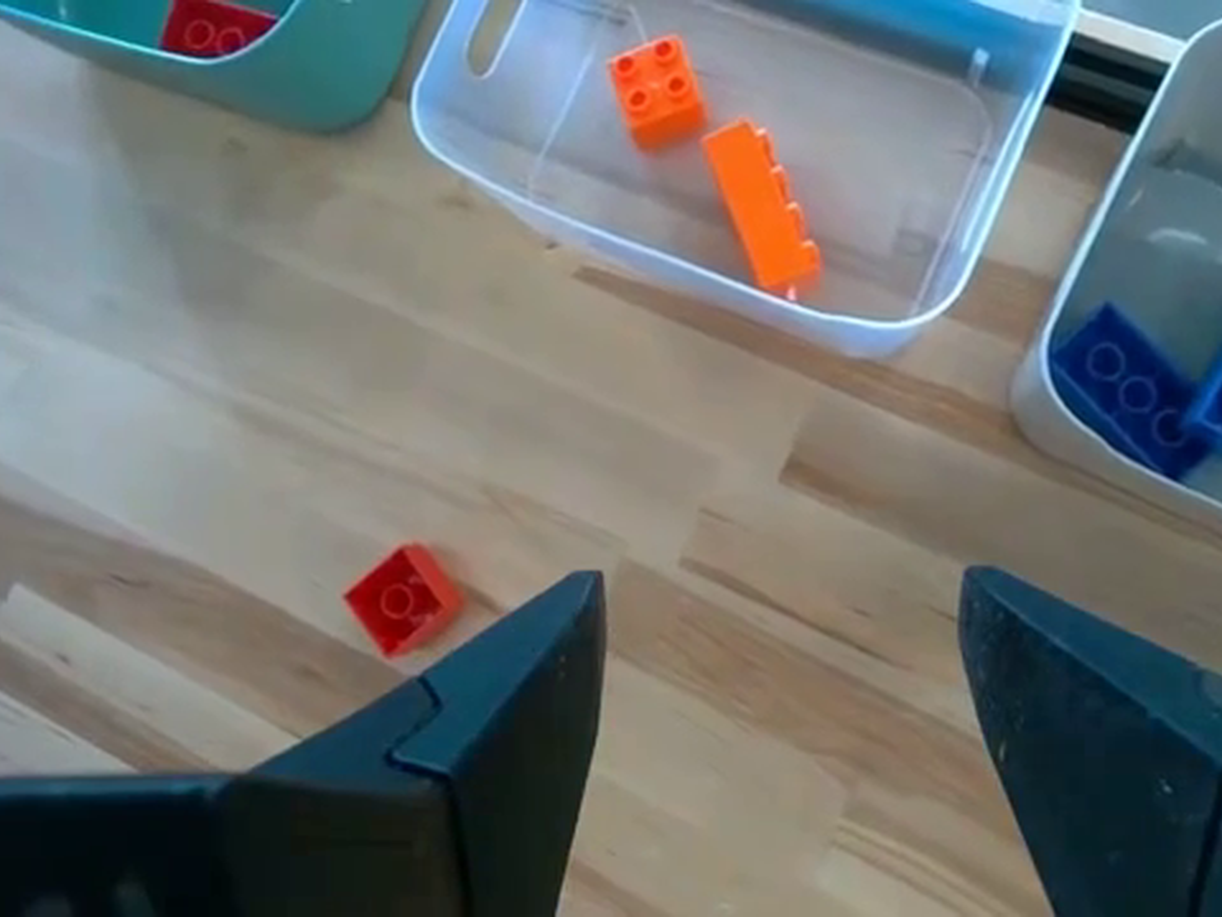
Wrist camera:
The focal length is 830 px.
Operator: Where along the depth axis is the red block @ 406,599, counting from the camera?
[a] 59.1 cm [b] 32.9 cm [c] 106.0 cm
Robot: [b]
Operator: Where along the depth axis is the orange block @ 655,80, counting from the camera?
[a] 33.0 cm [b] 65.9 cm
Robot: [a]
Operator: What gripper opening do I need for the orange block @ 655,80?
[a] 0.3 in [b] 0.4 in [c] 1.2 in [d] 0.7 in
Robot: [c]
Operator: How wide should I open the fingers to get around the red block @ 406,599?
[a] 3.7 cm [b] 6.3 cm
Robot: [a]
